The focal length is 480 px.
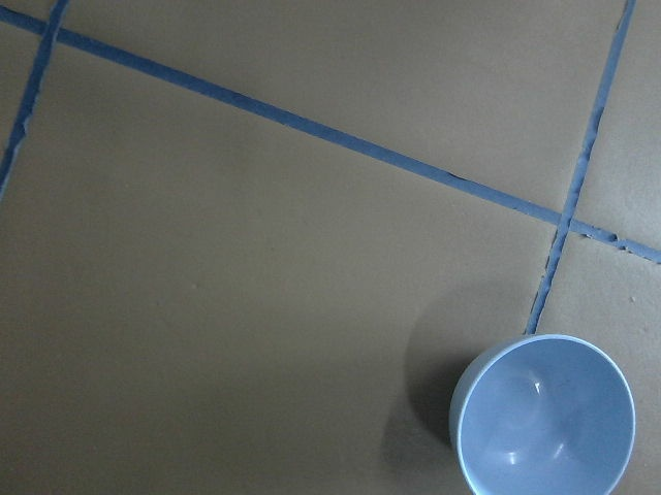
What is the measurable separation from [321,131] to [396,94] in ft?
0.208

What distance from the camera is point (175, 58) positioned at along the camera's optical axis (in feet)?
1.099

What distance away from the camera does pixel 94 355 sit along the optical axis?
0.332 metres

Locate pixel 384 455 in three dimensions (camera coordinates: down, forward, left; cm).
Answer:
(15.6, 36.5, -4.1)

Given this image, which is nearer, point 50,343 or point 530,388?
point 50,343

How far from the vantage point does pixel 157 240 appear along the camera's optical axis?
0.337 m

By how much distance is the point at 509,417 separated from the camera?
368 mm

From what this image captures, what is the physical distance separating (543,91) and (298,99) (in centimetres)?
19.3

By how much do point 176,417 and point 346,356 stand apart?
0.424 ft

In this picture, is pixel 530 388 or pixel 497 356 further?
pixel 530 388

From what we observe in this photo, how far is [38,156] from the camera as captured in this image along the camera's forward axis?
0.323 m

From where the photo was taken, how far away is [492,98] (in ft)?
1.218

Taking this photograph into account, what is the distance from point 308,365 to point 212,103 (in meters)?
0.201

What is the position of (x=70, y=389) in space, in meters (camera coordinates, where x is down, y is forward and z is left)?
(0.096, 0.330, 0.179)

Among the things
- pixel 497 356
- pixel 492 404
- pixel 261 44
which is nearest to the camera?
pixel 497 356

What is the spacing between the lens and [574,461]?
0.355 meters

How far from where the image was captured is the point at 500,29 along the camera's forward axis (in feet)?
1.216

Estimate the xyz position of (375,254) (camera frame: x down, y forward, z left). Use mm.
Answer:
(3, 360, -33)

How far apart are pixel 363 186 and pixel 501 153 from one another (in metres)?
0.113

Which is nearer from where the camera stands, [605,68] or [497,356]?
[497,356]

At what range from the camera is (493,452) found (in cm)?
36.3

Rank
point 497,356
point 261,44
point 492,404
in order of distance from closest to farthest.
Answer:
point 497,356 → point 261,44 → point 492,404

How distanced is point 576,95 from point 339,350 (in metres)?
0.275
